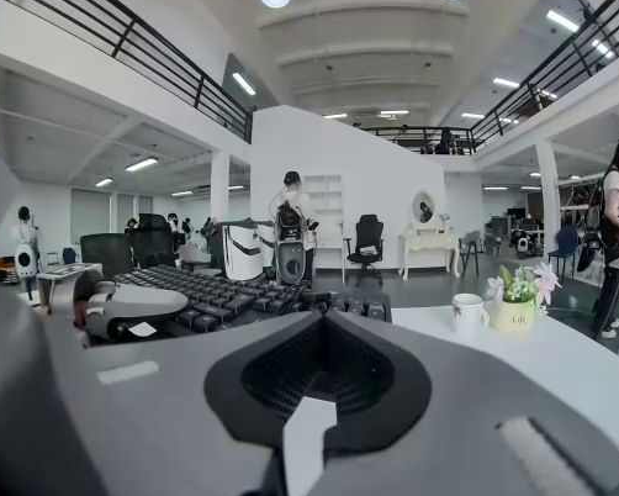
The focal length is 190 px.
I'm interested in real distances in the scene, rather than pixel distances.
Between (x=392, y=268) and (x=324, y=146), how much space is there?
8.840ft

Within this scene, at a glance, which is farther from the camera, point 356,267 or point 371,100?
point 371,100

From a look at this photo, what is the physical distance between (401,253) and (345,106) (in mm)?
6437

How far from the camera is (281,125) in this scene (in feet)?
11.194

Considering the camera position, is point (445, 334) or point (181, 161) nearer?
point (445, 334)

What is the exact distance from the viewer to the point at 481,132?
349.4 centimetres

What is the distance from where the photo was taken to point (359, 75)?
4.410 metres

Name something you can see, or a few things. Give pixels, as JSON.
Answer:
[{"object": "keyboard", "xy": [217, 291]}]

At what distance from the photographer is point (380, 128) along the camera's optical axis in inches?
165.80

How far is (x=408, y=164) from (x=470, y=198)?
3.201 meters

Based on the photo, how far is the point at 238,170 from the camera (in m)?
4.614

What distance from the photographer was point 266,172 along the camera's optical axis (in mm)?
3642

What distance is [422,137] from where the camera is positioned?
4152mm

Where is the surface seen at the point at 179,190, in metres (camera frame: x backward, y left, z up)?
(-5.317, 4.326, 1.754)

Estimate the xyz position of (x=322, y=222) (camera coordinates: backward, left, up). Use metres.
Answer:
(-3.453, -0.241, 0.472)

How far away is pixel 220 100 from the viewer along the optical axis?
2.699 m

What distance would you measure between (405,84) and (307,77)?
11.184 feet
